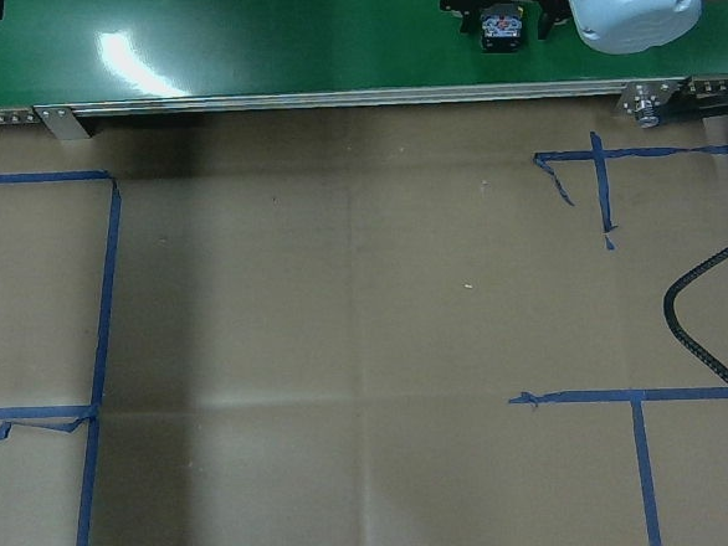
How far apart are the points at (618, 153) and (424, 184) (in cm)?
19.8
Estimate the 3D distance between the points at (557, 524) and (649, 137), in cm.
38.5
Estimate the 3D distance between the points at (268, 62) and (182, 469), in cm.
39.2
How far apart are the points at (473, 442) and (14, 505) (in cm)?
41.0
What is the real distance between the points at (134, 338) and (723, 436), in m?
0.538
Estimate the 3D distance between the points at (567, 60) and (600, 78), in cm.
3.7
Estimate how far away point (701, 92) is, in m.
0.841
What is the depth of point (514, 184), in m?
0.869
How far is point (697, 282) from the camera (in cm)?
80.9
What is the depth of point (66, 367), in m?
0.815
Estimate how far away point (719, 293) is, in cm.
81.0
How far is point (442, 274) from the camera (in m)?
0.834
